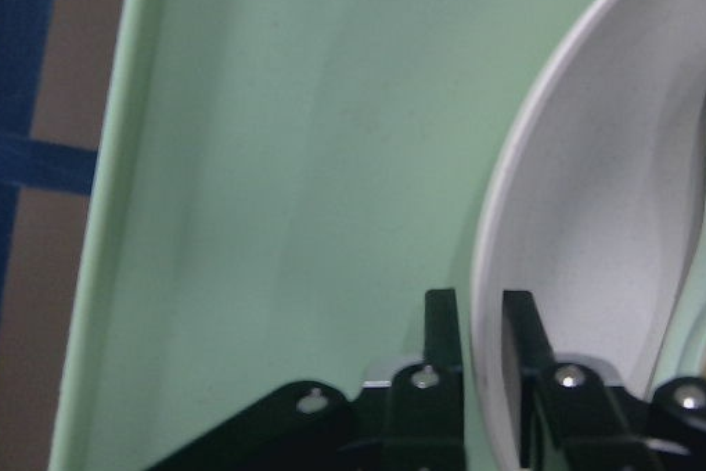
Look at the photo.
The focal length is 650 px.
In the plane at right angles to the fingers, the tool must move to align with the mint-green rectangular tray near (346, 15) by 31 millimetres to the left and 76 millimetres up.
The TCP reaches the plate near (589, 226) after a tool-frame translation of 29 millimetres to the right, 21 millimetres up and 21 millimetres forward.
